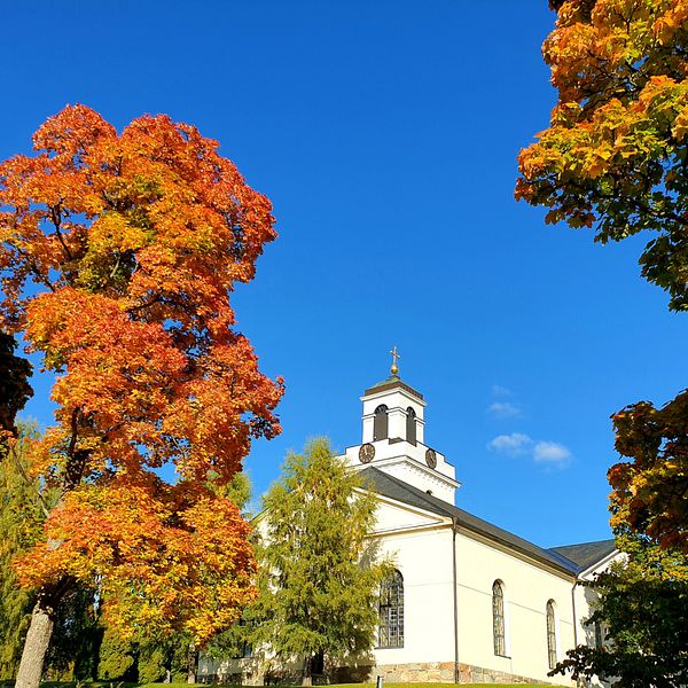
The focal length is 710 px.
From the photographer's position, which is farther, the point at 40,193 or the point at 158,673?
the point at 158,673

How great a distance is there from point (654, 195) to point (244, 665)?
31411 mm

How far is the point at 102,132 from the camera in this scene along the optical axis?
46.2ft

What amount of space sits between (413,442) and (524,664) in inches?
573

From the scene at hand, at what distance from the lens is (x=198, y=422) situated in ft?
38.8

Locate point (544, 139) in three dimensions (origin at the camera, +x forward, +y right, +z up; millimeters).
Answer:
(6645, 1865, 1908)

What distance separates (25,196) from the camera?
1312 cm

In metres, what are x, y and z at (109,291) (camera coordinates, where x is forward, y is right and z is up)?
(13.44, -4.42, 0.98)

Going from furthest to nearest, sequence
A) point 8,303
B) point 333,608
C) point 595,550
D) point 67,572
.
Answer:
1. point 595,550
2. point 333,608
3. point 8,303
4. point 67,572

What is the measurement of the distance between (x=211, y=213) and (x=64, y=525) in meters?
5.96

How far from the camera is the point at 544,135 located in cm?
668

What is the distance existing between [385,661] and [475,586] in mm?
4676

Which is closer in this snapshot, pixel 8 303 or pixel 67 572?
pixel 67 572

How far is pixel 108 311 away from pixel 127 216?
8.22 ft

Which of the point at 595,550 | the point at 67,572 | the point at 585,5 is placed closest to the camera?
the point at 585,5

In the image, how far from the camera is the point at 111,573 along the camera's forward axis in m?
11.0

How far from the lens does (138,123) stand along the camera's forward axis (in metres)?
14.0

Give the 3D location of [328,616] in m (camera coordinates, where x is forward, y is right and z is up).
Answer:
(26.08, -0.57, -9.96)

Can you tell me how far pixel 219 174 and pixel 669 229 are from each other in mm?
10017

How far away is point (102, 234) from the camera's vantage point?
42.2ft

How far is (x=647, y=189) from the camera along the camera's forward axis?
6.89 meters

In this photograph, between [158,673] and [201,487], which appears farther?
[158,673]

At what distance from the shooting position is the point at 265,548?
90.5ft
